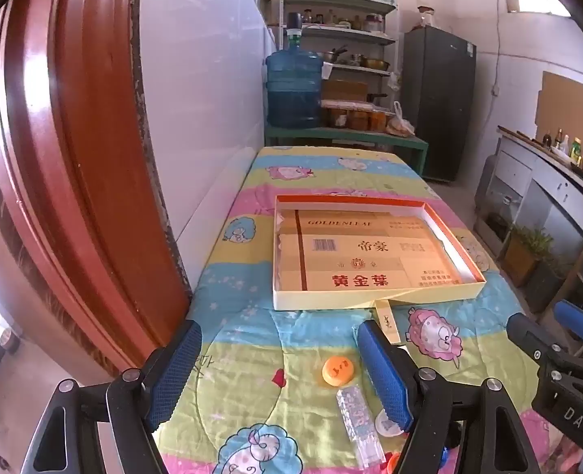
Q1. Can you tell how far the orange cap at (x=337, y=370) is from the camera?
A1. ~209 mm

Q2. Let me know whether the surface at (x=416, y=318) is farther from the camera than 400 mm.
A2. No

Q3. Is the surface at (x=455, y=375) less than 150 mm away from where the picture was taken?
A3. No

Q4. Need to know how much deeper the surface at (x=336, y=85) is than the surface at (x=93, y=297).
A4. ~906 mm

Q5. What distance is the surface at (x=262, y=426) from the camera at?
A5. ~170 mm

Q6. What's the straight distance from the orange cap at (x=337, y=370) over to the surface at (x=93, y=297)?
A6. ~239 mm

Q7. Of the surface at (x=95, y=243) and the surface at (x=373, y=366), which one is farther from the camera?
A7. The surface at (x=95, y=243)

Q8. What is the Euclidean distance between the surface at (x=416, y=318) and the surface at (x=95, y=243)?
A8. ~333 mm

